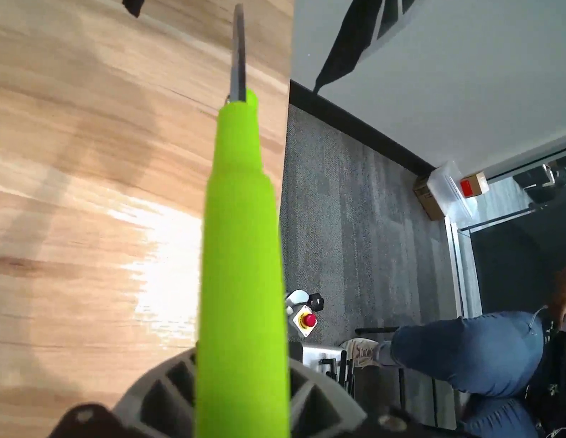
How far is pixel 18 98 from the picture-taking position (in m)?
0.175

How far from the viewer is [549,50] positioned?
1.237 m

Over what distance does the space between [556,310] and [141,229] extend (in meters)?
1.220

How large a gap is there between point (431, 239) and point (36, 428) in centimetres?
208.8

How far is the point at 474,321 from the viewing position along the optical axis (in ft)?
2.974

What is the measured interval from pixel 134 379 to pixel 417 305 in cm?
174.8

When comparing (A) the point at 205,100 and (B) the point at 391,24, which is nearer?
(B) the point at 391,24

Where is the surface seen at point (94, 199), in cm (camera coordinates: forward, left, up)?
(18.7, 10.7, 1.3)

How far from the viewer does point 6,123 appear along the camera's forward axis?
6.58 inches

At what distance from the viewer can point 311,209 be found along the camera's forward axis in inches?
56.72

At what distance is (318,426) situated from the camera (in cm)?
7.5

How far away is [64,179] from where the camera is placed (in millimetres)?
179

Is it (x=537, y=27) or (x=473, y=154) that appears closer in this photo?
(x=537, y=27)

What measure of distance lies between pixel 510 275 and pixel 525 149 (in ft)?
2.334

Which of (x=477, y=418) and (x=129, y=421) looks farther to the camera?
(x=477, y=418)

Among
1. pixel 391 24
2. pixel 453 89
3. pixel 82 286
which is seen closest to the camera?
pixel 391 24

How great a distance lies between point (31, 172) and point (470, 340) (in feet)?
3.246

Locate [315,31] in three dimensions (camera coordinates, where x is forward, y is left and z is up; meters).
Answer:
(1.245, -0.121, 0.667)

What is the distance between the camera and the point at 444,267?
199.5 centimetres

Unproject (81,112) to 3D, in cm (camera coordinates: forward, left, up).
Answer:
(19.8, 12.1, 6.7)

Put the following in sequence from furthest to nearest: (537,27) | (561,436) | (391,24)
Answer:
1. (537,27)
2. (561,436)
3. (391,24)

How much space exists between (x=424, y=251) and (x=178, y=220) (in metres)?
1.890

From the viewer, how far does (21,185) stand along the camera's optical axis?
163 millimetres
